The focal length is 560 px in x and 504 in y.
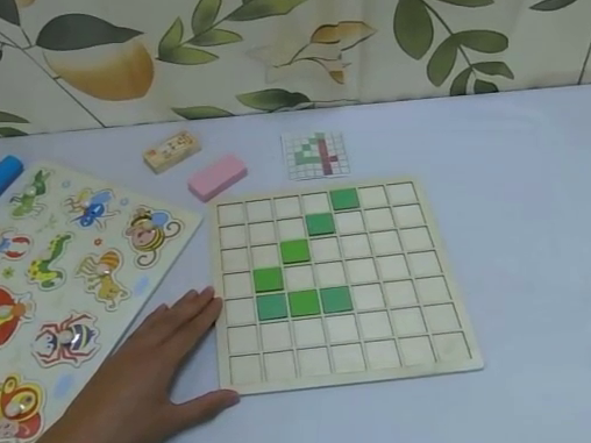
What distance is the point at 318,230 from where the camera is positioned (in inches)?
21.96

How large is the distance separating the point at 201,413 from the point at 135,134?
36.4 cm

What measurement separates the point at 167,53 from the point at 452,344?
410mm

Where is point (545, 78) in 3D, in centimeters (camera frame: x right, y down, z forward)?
(28.0, -17.9, 64.3)

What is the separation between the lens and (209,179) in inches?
23.40

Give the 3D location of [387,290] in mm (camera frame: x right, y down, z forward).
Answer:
(84, 70, 520)

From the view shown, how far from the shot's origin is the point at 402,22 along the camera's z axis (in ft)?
1.811

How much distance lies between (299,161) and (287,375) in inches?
10.08

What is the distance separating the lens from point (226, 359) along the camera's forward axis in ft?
1.605

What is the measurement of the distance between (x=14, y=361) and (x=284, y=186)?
1.047 feet

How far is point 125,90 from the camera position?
0.603 meters

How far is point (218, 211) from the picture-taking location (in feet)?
1.890

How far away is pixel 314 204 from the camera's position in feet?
1.891

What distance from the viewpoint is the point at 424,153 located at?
60.6 cm

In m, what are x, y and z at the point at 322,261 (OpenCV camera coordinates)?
(0.025, 0.043, 0.538)

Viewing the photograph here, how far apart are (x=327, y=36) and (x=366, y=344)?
0.324 metres

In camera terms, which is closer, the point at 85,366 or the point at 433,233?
the point at 85,366

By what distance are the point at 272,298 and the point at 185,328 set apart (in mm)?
87

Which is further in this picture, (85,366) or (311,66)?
(311,66)

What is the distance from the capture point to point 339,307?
510 mm
